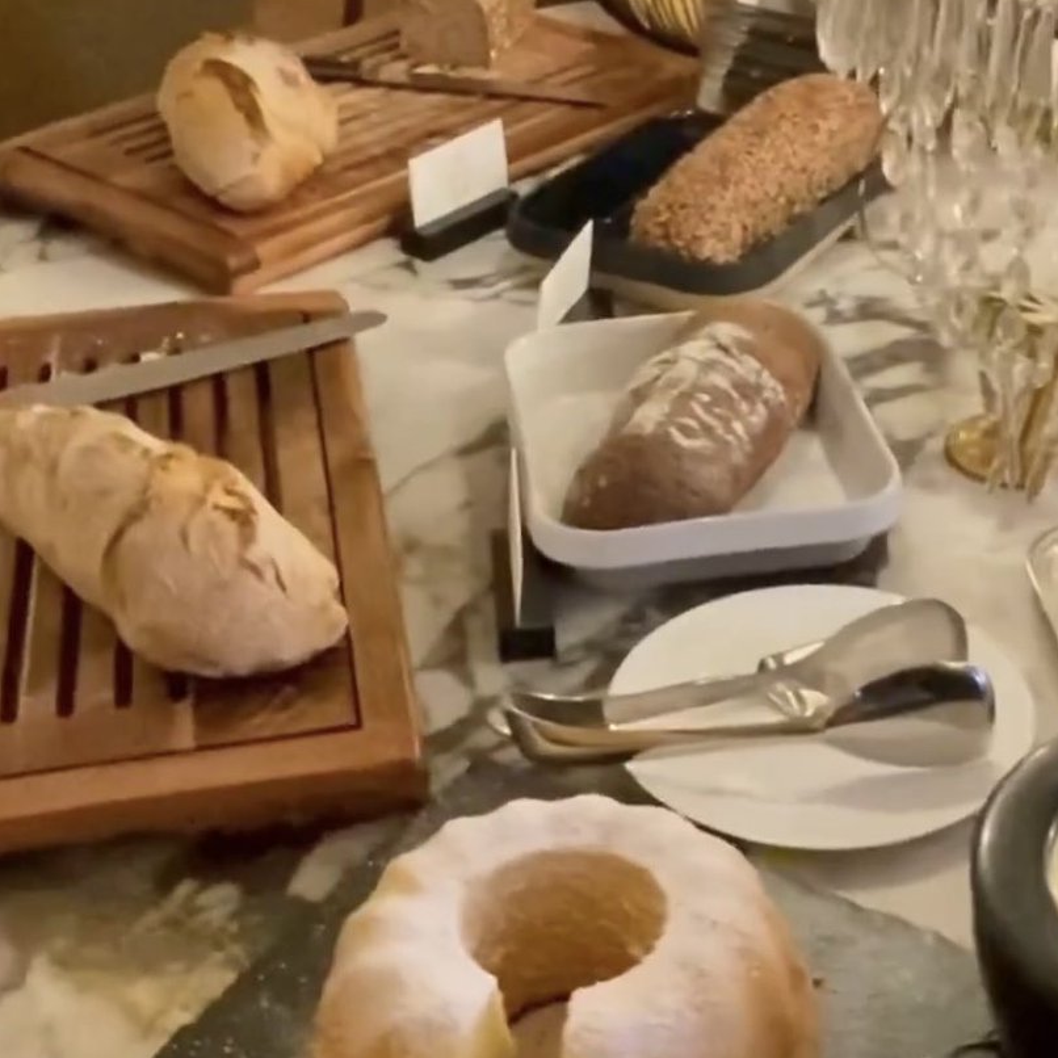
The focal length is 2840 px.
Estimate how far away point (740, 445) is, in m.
1.525
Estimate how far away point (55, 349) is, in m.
1.628
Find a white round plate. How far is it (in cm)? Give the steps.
Position in the image: (810, 765)
Edge pixels: (611, 684), (995, 781)
Apparent size = √((995 - 611)² + (781 - 684)²) = 396 px
Physical size ≈ 19.1 cm
Depth = focal length × physical size / apparent size = 2840 × 19.1 / 396 = 137.0 cm
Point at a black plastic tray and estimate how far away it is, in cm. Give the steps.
Position in the image: (632, 180)
Edge pixels: (515, 202), (846, 223)
Apparent size = √((846 - 515)² + (223 - 202)²) = 332 px
Physical size ≈ 21.4 cm
Depth = focal length × physical size / apparent size = 2840 × 21.4 / 332 = 183.1 cm
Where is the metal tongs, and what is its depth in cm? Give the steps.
Position in the image: (796, 698)
Edge pixels: (512, 731), (985, 675)
Apparent size = √((985 - 512)² + (731 - 675)²) = 476 px
Physical size ≈ 23.2 cm
Depth = focal length × physical size / apparent size = 2840 × 23.2 / 476 = 138.4 cm
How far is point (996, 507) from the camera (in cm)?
161.0
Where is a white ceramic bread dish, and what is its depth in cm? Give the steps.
Position in the image: (740, 541)
Edge pixels: (511, 418), (894, 519)
Apparent size = √((894 - 511)² + (519 - 418)²) = 396 px
Physical size ≈ 22.2 cm
Depth = focal length × physical size / apparent size = 2840 × 22.2 / 396 = 159.2 cm
